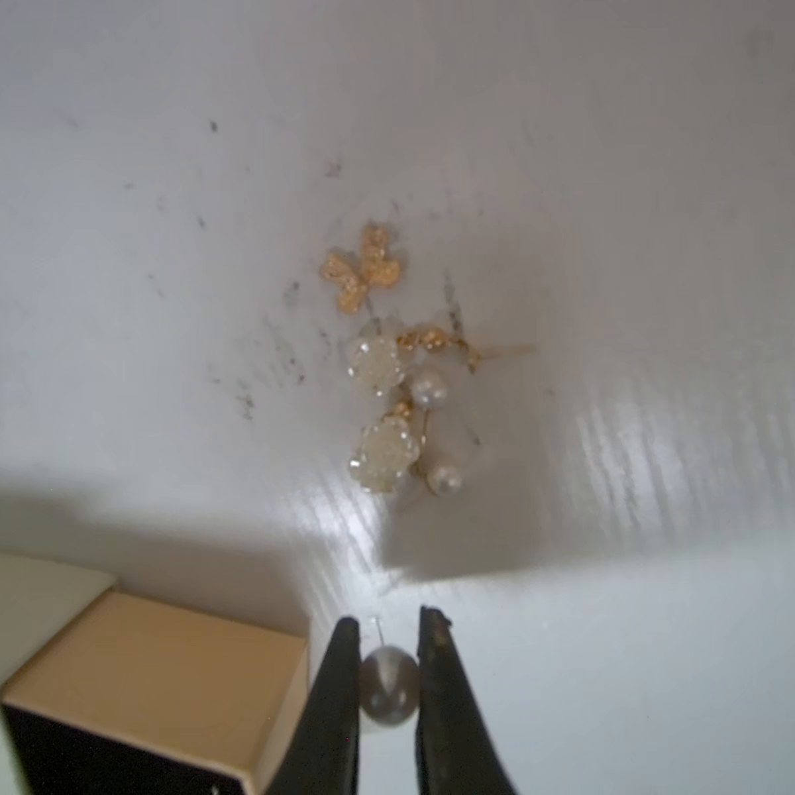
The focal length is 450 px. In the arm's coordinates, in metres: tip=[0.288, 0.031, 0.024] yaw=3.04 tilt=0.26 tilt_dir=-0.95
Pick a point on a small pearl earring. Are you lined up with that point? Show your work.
Small pearl earring: pixel (389, 682)
Where the gripper would land: (377, 647)
Offset right in the image: about 0.004 m
Offset up in the image: about 0.001 m
Image right, in the arm's axes = (cos(yaw), sin(yaw)) = (cos(3.04), sin(3.04)) = (-0.995, 0.101)
Image up, in the arm's axes = (-sin(yaw), cos(yaw)) = (-0.101, -0.995)
Move = offset right * image right + offset up * image up = 0.004 * (-0.995, 0.101) + 0.001 * (-0.101, -0.995) = (-0.004, -0.001) m
Target = tip + move = (0.288, 0.031) + (-0.004, -0.001) = (0.284, 0.030) m
Distance to move = sqrt((-0.004)^2 + (-0.001)^2) = 0.004 m
Lined up (within 0.02 m)? 0.004 < 0.02, so yes
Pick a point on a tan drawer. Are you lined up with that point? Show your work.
Tan drawer: pixel (154, 661)
Where the gripper would land: (377, 647)
Offset right in the image: about -0.052 m
Offset up in the image: about -0.011 m
Image right, in the arm's axes = (cos(yaw), sin(yaw)) = (cos(3.04), sin(3.04)) = (-0.995, 0.101)
Image up, in the arm's axes = (-sin(yaw), cos(yaw)) = (-0.101, -0.995)
Move = offset right * image right + offset up * image up = -0.052 * (-0.995, 0.101) + (-0.011) * (-0.101, -0.995) = (0.053, 0.006) m
Target = tip + move = (0.288, 0.031) + (0.053, 0.006) = (0.341, 0.037) m
Distance to move = sqrt(0.053^2 + 0.006^2) = 0.053 m
Lined up (within 0.02 m)? 0.053 >= 0.02, so no
